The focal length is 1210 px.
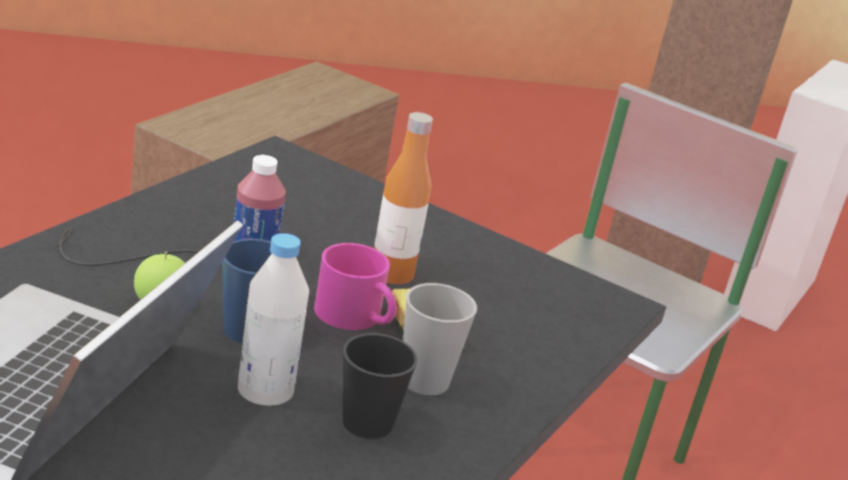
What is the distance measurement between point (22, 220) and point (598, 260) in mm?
1663

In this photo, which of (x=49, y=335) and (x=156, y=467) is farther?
(x=49, y=335)

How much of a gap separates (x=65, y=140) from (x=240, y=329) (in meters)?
2.690

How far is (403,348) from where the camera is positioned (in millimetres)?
1328

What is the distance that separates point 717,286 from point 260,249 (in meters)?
2.605

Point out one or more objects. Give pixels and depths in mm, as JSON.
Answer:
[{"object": "bottle", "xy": [274, 326], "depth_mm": 1290}, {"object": "cup", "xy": [436, 334], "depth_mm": 1358}]

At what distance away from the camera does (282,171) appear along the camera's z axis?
1.861 metres

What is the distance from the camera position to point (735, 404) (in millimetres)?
3221

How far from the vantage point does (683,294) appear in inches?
107.59

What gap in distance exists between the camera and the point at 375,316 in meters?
1.498

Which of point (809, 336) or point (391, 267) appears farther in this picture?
point (809, 336)

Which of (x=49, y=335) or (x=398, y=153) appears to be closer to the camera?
(x=49, y=335)

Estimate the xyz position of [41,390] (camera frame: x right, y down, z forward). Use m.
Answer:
(-0.404, 0.159, 1.274)

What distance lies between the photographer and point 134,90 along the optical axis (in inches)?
171.41

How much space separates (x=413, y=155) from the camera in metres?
1.547

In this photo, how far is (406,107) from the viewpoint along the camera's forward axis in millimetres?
4660

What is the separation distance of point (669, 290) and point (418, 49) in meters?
2.499

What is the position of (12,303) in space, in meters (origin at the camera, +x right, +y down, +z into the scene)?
(-0.479, 0.074, 1.406)
